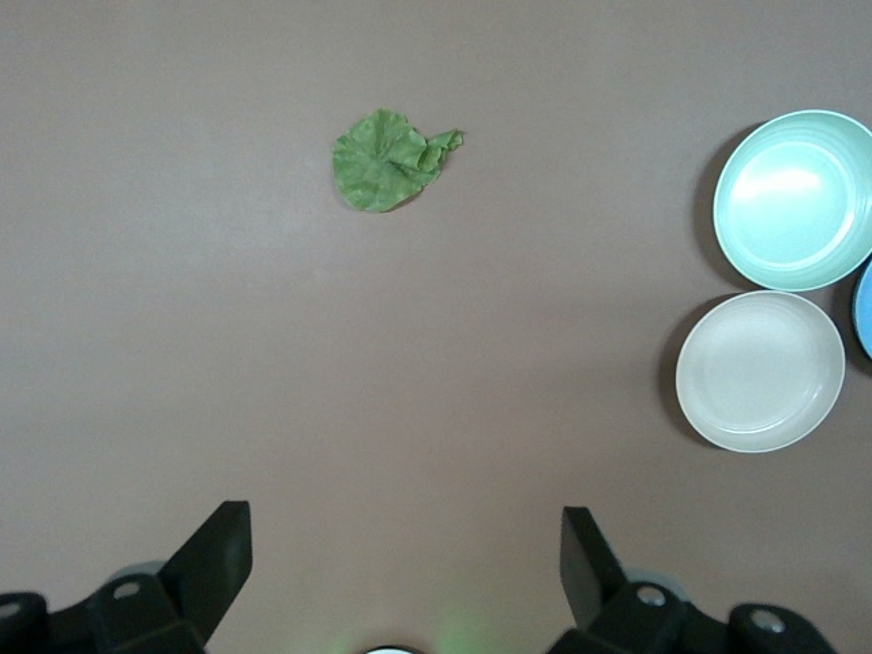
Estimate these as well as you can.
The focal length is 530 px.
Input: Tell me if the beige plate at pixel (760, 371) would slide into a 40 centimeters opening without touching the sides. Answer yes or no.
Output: yes
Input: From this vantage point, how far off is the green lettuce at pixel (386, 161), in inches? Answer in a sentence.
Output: The estimated depth of the green lettuce at pixel (386, 161) from the camera is 23.7 inches.
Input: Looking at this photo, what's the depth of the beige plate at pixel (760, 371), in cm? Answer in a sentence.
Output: Measured from the camera, the beige plate at pixel (760, 371) is 63.5 centimeters away.
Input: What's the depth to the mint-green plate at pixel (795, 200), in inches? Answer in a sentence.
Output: The z-distance from the camera to the mint-green plate at pixel (795, 200) is 23.7 inches.
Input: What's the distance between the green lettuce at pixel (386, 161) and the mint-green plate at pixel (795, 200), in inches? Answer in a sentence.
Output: The vector from the green lettuce at pixel (386, 161) to the mint-green plate at pixel (795, 200) has a length of 18.6 inches.
